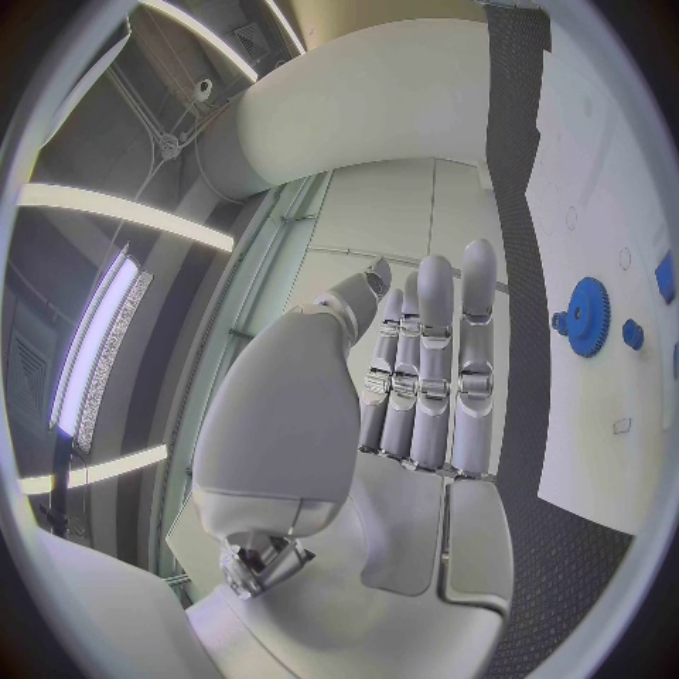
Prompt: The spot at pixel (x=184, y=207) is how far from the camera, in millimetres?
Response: 1267 mm

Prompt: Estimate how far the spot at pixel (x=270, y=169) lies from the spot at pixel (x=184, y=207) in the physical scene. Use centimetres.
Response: 88.1 cm

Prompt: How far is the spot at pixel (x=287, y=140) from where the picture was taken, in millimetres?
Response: 1073 mm

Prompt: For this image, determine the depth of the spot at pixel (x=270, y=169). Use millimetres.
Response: 1316 mm

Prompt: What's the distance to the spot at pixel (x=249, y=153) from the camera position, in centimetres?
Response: 118.6 cm

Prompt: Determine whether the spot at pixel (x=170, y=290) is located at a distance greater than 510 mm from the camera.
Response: Yes

